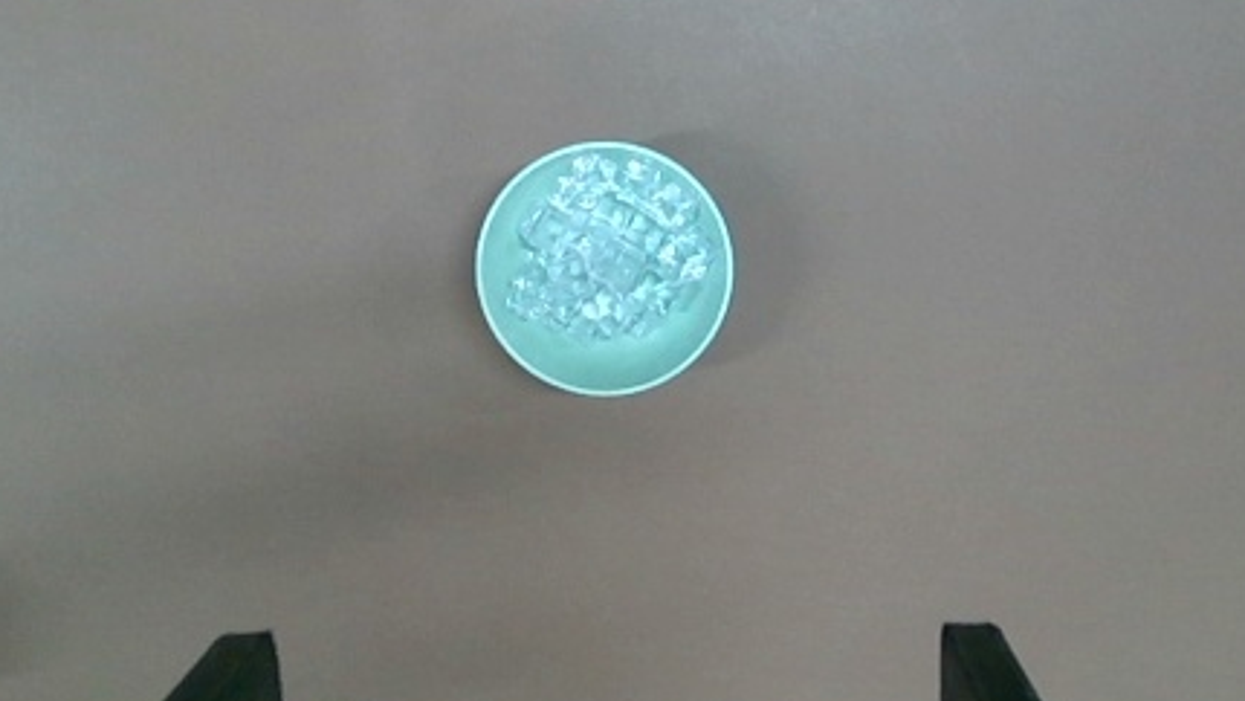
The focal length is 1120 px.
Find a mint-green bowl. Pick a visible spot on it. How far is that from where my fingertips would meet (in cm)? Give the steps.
Where the fingertips would meet: pixel (613, 647), depth ≈ 16.4 cm
Mint-green bowl: pixel (612, 366), depth ≈ 61.3 cm
Forward = object depth − fingertip depth = 61.3 − 16.4 = 44.9 cm
Right of the fingertips ≈ -3.0 cm
Down from the fingertips ≈ 1.0 cm
Distance = √(forward² + right² + down²) = √(44.9² + (-3.0)² + 1.0²) = 45.0 cm
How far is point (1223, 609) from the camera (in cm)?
67.2
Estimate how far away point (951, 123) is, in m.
0.631
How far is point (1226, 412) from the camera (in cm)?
65.6
